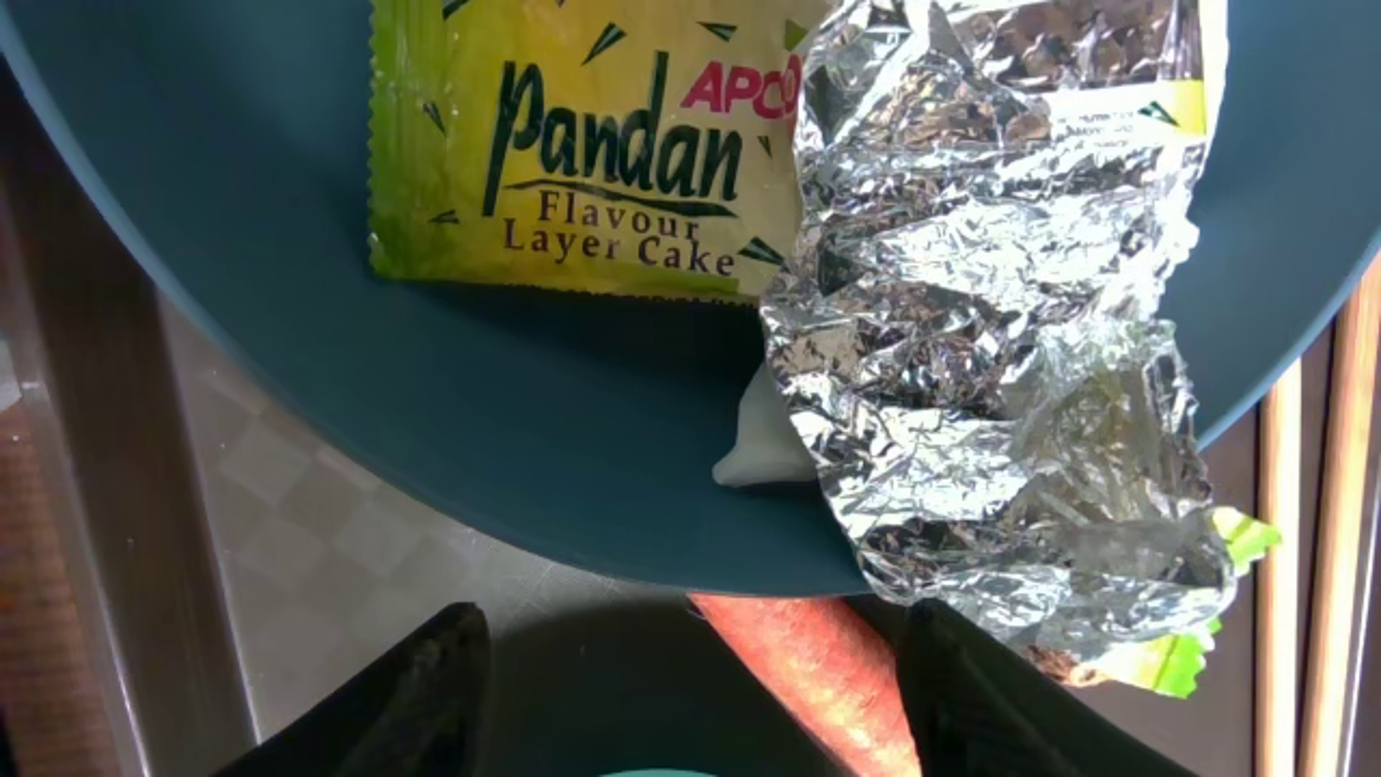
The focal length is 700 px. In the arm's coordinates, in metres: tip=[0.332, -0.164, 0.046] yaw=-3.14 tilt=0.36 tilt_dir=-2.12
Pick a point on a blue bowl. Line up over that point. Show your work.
Blue bowl: pixel (538, 452)
Going straight down, the gripper lands at: (643, 517)
Error right in the picture ≈ -0.020 m
Error up in the picture ≈ 0.022 m
Picture right, in the arm's axes = (cos(yaw), sin(yaw)) = (cos(-3.14), sin(-3.14)) = (-1.000, -0.002)
Picture up, in the arm's axes = (-sin(yaw), cos(yaw)) = (0.002, -1.000)
Move = error right * picture right + error up * picture up = -0.020 * (-1.000, -0.002) + 0.022 * (0.002, -1.000) = (0.020, -0.022) m
New position = tip + move = (0.332, -0.164) + (0.020, -0.022) = (0.352, -0.186) m
Length of the move = sqrt(0.020^2 + (-0.022)^2) = 0.030 m
Lined up before the move (within 0.02 m)? 0.030 >= 0.02, so no
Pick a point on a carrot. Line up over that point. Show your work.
Carrot: pixel (799, 639)
Going straight down, the gripper lands at: (643, 517)
Error right in the picture ≈ 0.027 m
Error up in the picture ≈ -0.019 m
Picture right, in the arm's axes = (cos(yaw), sin(yaw)) = (cos(-3.14), sin(-3.14)) = (-1.000, -0.002)
Picture up, in the arm's axes = (-sin(yaw), cos(yaw)) = (0.002, -1.000)
Move = error right * picture right + error up * picture up = 0.027 * (-1.000, -0.002) + (-0.019) * (0.002, -1.000) = (-0.027, 0.019) m
New position = tip + move = (0.332, -0.164) + (-0.027, 0.019) = (0.305, -0.145) m
Length of the move = sqrt((-0.027)^2 + 0.019^2) = 0.033 m
Lined up before the move (within 0.02 m)? 0.033 >= 0.02, so no
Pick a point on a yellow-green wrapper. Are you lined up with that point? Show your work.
Yellow-green wrapper: pixel (581, 152)
Going straight down, the gripper lands at: (643, 517)
Error right in the picture ≈ -0.013 m
Error up in the picture ≈ 0.068 m
Picture right, in the arm's axes = (cos(yaw), sin(yaw)) = (cos(-3.14), sin(-3.14)) = (-1.000, -0.002)
Picture up, in the arm's axes = (-sin(yaw), cos(yaw)) = (0.002, -1.000)
Move = error right * picture right + error up * picture up = -0.013 * (-1.000, -0.002) + 0.068 * (0.002, -1.000) = (0.013, -0.068) m
New position = tip + move = (0.332, -0.164) + (0.013, -0.068) = (0.345, -0.232) m
Length of the move = sqrt(0.013^2 + (-0.068)^2) = 0.069 m
Lined up (within 0.02 m)? 0.069 >= 0.02, so no
